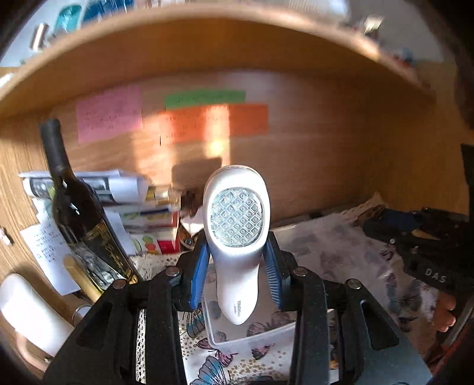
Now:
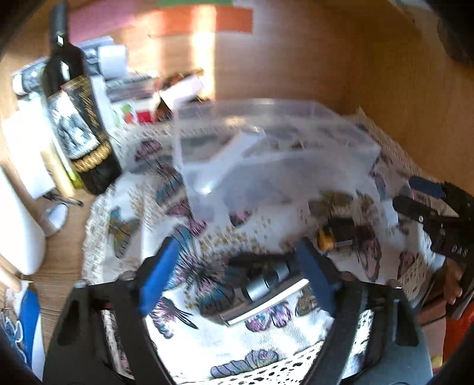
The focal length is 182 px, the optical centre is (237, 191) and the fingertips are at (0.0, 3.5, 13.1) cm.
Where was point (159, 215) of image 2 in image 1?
[191, 346]
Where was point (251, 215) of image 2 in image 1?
[269, 349]
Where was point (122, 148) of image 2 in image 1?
[147, 270]
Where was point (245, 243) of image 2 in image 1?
[264, 370]
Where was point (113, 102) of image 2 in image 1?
[132, 233]
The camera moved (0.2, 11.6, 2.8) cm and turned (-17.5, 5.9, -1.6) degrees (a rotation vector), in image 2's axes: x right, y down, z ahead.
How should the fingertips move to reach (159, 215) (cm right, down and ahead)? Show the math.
Match in image 1: (191, 346)
Lens distortion: too large to triangulate
Depth by eye ~ 18.3 cm
Right of the camera ~ -8.4 cm
Down from the camera ~ 2.6 cm
Offset = (right, down, depth) - fingertips = (-8.4, 2.6, 18.3) - (0.0, 3.5, 13.1) = (-8.4, -0.9, 5.2) cm
Between the fingers? no
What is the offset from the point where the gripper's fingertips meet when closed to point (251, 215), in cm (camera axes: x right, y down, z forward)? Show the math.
Match in image 1: (269, 349)
Lens distortion: too large to triangulate
Depth by eye ~ 18.9 cm
Right of the camera = (x - centre x) * depth / focal length = (251 - 237) * 18.9 / 182 = 1.5 cm
Down from the camera = (y - centre y) * depth / focal length = (215 - 191) * 18.9 / 182 = 2.5 cm
Offset = (right, down, depth) - fingertips = (1.5, 2.5, 18.9) - (0.0, 3.5, 13.1) = (1.5, -1.0, 5.8) cm
Between the fingers? no
